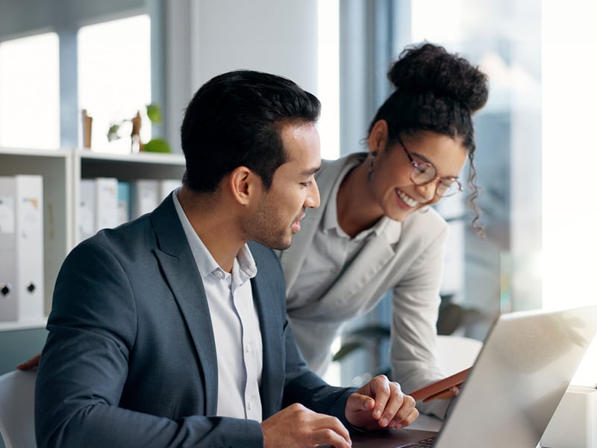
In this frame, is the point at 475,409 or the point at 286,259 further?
the point at 286,259

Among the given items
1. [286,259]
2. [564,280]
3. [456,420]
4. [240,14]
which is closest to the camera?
[456,420]

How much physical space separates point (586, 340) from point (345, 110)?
263 cm

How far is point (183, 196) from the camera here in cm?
144

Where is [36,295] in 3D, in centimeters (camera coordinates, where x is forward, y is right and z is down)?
(235, -85, 23)

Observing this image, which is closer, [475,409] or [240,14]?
[475,409]

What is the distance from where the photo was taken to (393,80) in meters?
1.93

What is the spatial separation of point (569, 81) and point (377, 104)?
1.11 m

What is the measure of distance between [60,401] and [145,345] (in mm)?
201

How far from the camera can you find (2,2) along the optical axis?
2.93 meters

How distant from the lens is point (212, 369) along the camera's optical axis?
1.33 m

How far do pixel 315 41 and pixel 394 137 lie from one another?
191cm

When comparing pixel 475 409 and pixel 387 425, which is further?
pixel 387 425

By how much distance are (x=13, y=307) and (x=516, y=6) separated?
2217 millimetres

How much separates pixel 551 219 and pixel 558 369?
5.90 feet

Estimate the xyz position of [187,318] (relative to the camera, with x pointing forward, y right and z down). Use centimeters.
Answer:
(130, -20, 17)

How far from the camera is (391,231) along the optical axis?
77.9 inches

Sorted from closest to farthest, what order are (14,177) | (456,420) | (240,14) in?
(456,420) < (14,177) < (240,14)

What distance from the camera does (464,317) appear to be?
318cm

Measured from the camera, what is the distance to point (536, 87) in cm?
288

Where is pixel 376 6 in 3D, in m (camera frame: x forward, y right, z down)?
(3.59, 0.39, -1.08)

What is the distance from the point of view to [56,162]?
2.41 metres

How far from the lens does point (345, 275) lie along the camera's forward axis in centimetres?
199
